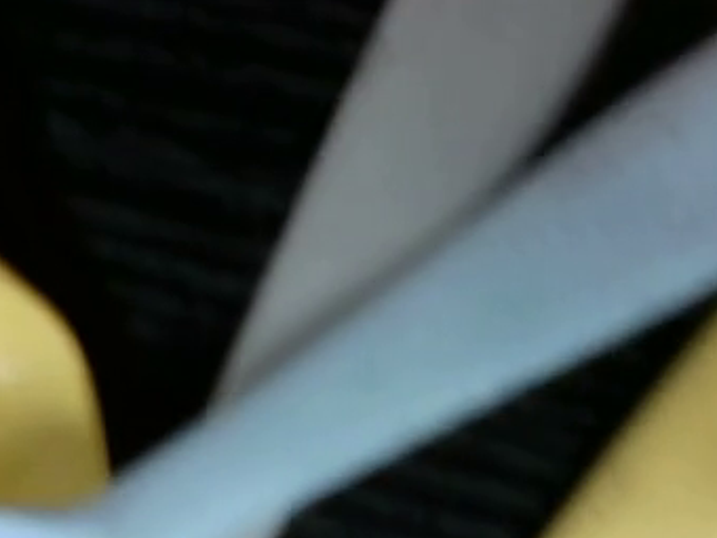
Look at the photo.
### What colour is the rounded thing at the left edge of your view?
The rounded thing at the left edge is yellow.

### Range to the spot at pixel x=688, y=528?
172 millimetres

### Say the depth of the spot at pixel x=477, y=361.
170 millimetres

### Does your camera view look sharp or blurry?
Blurry

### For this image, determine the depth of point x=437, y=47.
173 millimetres

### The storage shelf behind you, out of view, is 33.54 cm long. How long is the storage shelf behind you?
33.54 cm

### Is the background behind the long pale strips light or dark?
Dark

